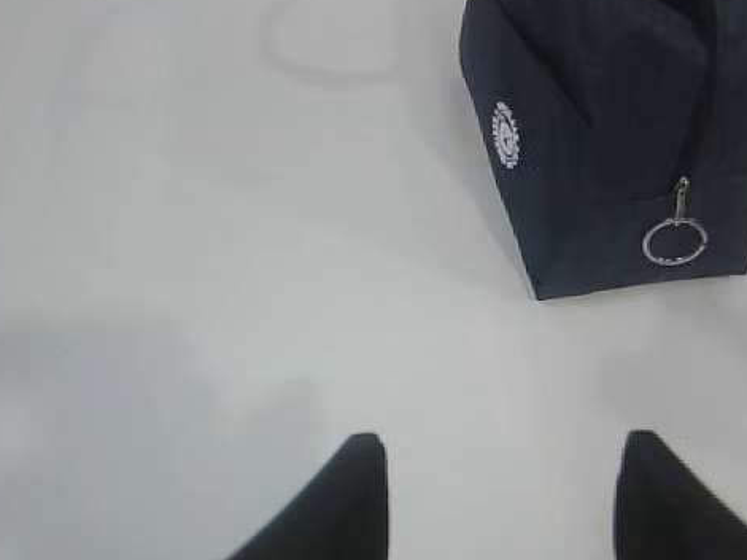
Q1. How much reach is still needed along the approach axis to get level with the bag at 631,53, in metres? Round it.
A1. That'd be 0.22 metres.

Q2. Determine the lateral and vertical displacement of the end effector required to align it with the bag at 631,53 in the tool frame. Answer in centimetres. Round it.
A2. It's 5 centimetres to the right and 5 centimetres up in the gripper's frame.

